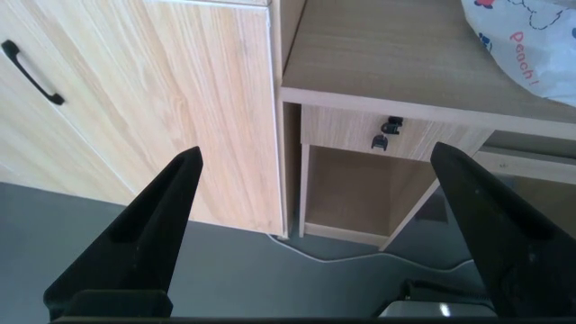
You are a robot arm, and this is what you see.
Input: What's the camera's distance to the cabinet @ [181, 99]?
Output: 47.9 centimeters
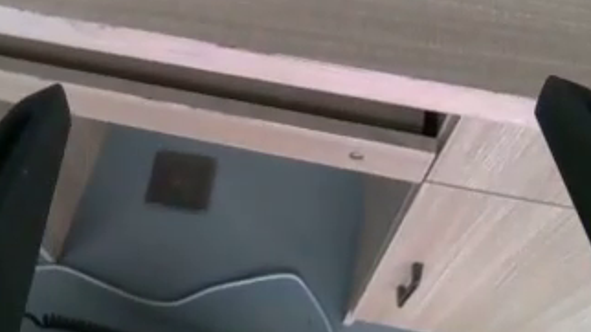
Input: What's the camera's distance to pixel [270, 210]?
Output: 106.5 centimeters
